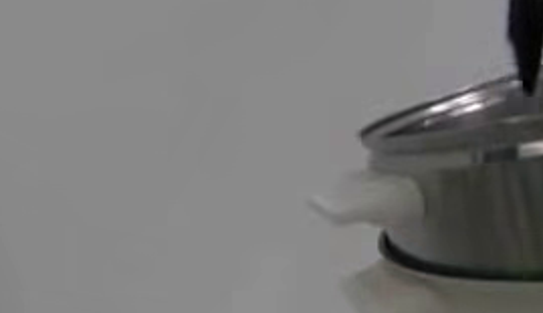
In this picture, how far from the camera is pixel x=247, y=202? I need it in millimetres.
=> Somewhere near 696 millimetres.
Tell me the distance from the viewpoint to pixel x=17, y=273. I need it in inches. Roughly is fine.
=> 27 inches or so.
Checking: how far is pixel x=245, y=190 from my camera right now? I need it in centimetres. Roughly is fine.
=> Pixel x=245, y=190 sits about 70 centimetres away.
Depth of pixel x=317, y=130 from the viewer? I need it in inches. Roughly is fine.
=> The depth is 27 inches.
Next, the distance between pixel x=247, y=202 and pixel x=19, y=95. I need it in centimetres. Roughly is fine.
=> 26 centimetres or so.
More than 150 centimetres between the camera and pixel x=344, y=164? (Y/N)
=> N.
